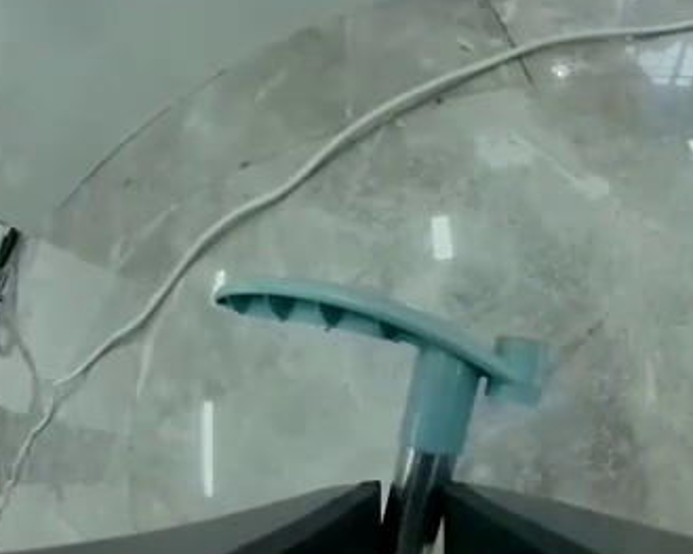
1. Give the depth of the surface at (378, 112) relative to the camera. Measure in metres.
0.272 metres
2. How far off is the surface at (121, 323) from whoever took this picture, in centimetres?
35.9 centimetres
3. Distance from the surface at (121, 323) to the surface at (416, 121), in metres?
0.387 metres
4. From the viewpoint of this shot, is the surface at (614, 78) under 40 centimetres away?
yep
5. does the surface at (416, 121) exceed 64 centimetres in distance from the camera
nope
